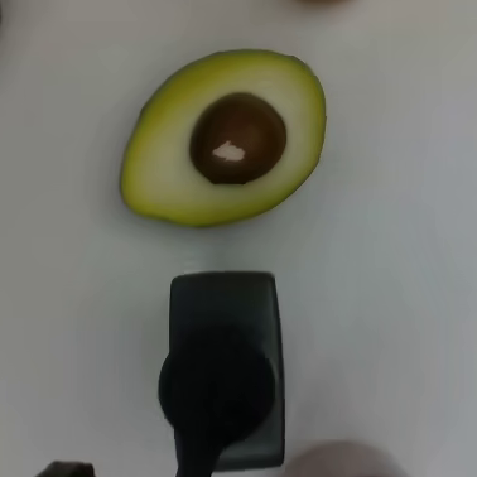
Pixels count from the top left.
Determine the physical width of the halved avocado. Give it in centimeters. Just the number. 7.5
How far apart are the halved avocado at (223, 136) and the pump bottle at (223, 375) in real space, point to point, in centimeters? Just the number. 12.1
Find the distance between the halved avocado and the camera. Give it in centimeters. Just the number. 29.0
